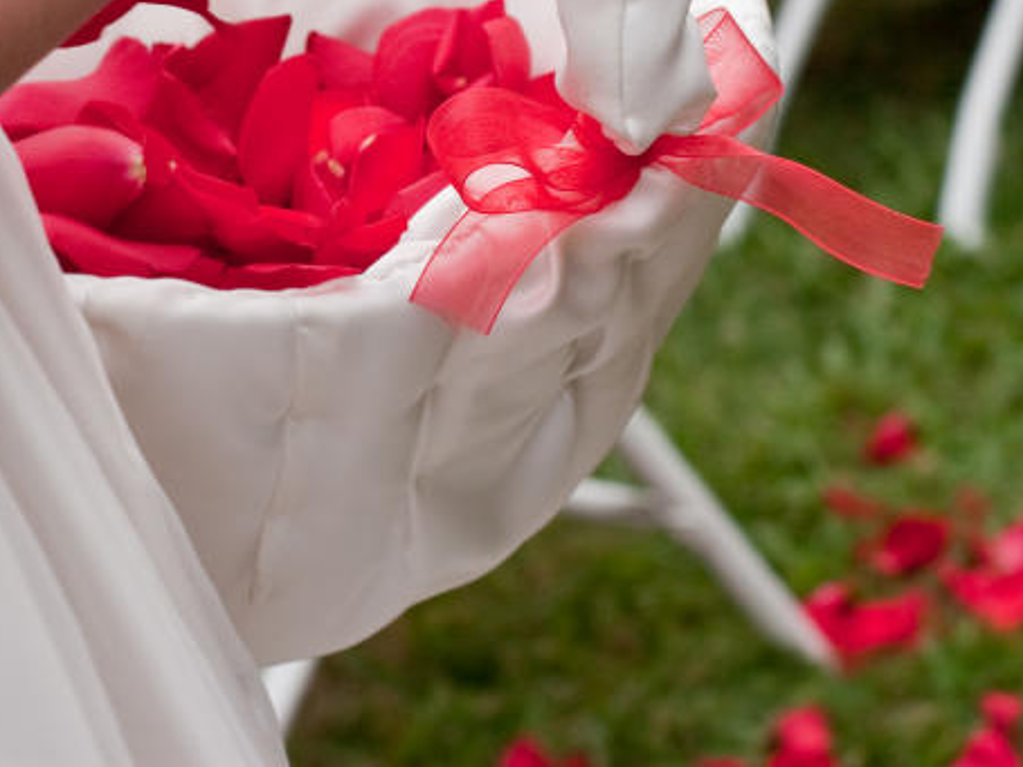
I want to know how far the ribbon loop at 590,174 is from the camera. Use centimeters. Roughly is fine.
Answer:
Estimated at 88 cm.
